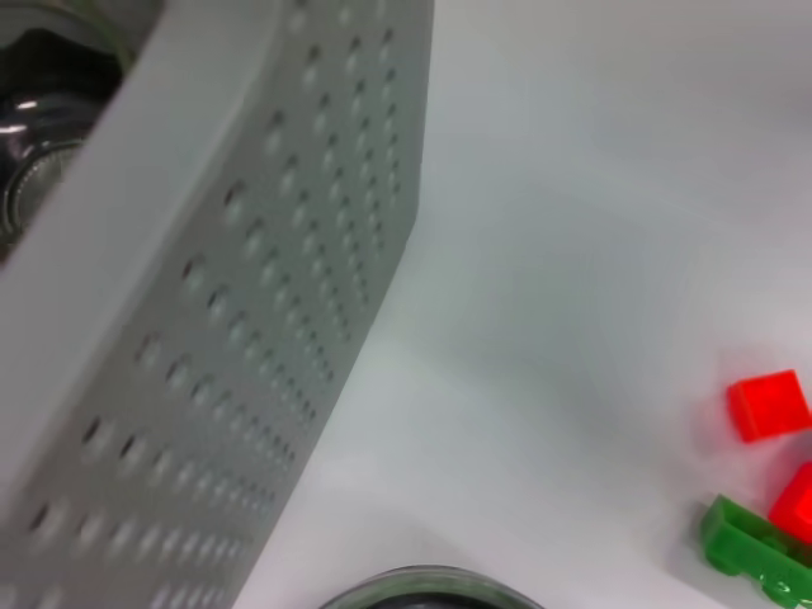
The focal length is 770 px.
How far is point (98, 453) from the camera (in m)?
0.087
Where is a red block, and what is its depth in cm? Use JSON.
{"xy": [768, 406], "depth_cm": 20.2}
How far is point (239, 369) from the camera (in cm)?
12.2
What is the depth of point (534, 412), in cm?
21.5
